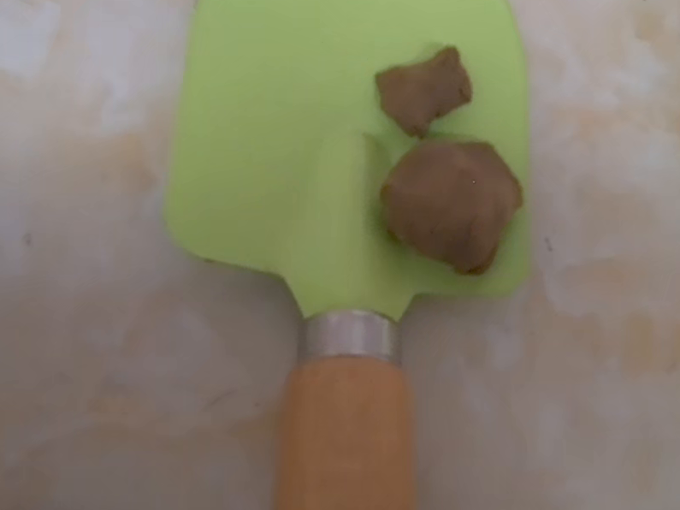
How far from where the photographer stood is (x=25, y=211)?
0.383 ft

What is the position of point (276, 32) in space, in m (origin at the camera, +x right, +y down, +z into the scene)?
(-0.013, -0.045, 0.130)

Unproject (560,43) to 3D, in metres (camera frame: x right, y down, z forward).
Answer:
(0.056, -0.050, 0.144)

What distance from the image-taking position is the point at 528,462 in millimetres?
115

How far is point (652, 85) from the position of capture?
14.5 cm

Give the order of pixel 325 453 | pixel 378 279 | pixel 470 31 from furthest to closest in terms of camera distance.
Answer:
pixel 470 31 → pixel 378 279 → pixel 325 453

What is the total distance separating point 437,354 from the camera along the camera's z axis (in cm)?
11.9

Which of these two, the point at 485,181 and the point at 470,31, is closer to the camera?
the point at 485,181

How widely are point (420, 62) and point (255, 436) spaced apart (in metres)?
0.084

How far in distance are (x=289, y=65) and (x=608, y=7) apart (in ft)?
0.284

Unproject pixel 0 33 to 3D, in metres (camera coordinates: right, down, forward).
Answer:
(-0.068, -0.042, 0.126)

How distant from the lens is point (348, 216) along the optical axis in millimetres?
118

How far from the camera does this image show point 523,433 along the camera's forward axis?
11.7cm

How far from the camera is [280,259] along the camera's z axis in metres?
0.114

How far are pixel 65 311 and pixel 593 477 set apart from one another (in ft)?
0.362

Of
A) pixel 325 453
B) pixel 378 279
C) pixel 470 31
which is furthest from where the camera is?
pixel 470 31

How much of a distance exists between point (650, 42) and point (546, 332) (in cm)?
8.1

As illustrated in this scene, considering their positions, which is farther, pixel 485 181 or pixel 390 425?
pixel 485 181

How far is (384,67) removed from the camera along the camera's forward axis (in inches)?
5.19

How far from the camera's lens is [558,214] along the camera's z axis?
0.432ft

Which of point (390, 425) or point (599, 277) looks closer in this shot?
point (390, 425)

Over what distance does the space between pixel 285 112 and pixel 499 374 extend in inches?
2.73

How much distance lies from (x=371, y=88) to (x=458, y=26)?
1.03 inches
